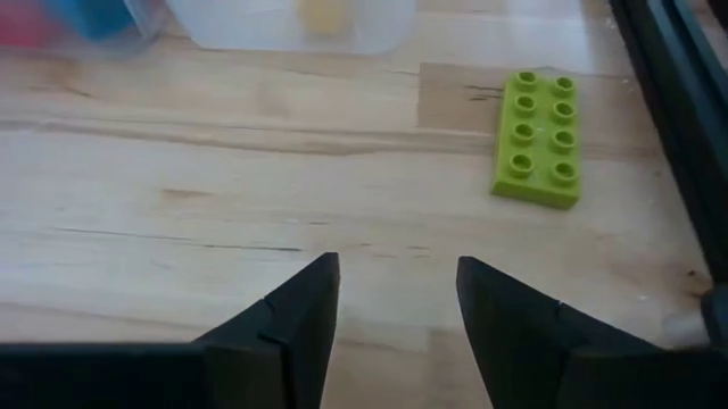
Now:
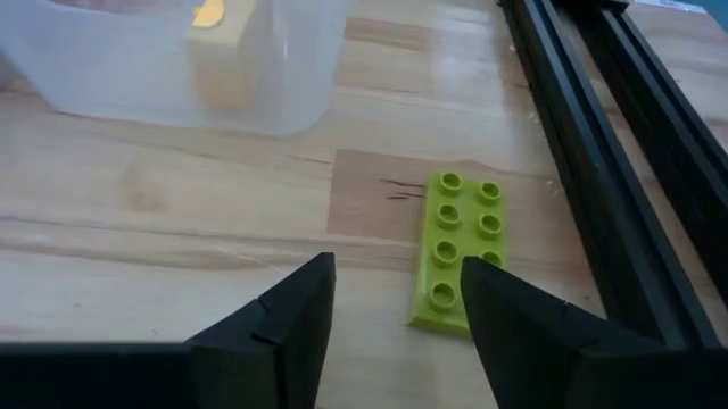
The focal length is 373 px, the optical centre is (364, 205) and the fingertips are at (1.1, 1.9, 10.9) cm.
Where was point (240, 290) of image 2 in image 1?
[353, 169]
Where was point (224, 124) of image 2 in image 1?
[324, 48]
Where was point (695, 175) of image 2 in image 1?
out of view
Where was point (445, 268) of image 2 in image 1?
[522, 145]
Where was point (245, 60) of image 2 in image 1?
out of view
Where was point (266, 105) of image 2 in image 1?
[358, 28]
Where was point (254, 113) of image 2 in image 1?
[346, 36]
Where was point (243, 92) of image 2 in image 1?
[337, 21]
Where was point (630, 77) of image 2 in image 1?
out of view
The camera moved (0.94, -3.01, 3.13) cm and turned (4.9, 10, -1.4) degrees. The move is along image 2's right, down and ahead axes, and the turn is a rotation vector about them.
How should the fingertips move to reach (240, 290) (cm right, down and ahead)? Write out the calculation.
Match in image 1: (353, 169)
Lens distortion: small
Without the rotation = (353, 169) rotated by (-4.9, -10, 1.4) degrees = (288, 200)
Shift in y = 200 - 290 = -90 px
Pixels from centre = 200 - 205 = -5 px
Depth = (focal length × move down - pixels from centre × move ahead) / shift = (373 × (-3.01) - (-5) × 3.13) / (-90) = (-1122.73 - (-15.65)) / (-90) = -1107.08 / (-90) = 12.3 cm
Right of the camera = (x - centre x) × depth / focal length = (240 - 364) × 12.3 / 373 = -4.1 cm
Down from the camera = (y - centre y) × depth / focal length = (290 - 205) × 12.3 / 373 = 2.8 cm
From the fingertips = (right, down, depth) - fingertips = (-4.1, 2.8, 12.3) - (1.1, 1.9, 10.9) = (-5.2, 0.9, 1.4) cm
Between the fingers? no
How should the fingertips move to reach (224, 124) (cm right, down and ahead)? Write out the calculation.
Match in image 1: (324, 48)
Lens distortion: small
Without the rotation = (324, 48) rotated by (-4.9, -10, 1.4) degrees = (262, 78)
Shift in y = 78 - 124 = -46 px
Pixels from centre = 78 - 205 = -127 px
Depth = (focal length × move down - pixels from centre × move ahead) / shift = (373 × (-3.01) - (-127) × 3.13) / (-46) = (-1122.73 - (-397.51)) / (-46) = -725.22 / (-46) = 15.8 cm
Right of the camera = (x - centre x) × depth / focal length = (224 - 364) × 15.8 / 373 = -5.9 cm
Down from the camera = (y - centre y) × depth / focal length = (124 - 205) × 15.8 / 373 = -3.4 cm
From the fingertips = (right, down, depth) - fingertips = (-5.9, -3.4, 15.8) - (1.1, 1.9, 10.9) = (-7.0, -5.3, 4.9) cm
Between the fingers? no
